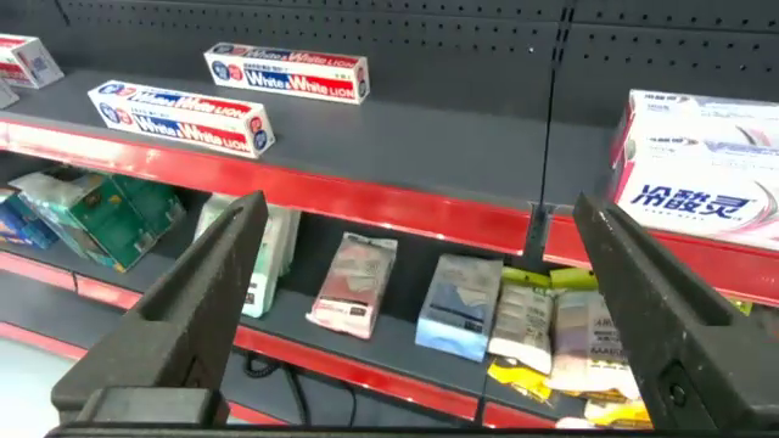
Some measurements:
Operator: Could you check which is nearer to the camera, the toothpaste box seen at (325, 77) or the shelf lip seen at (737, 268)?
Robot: The shelf lip
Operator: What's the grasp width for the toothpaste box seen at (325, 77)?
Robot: 5.0 cm
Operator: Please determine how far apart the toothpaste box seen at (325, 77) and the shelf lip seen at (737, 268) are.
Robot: 41.5 cm
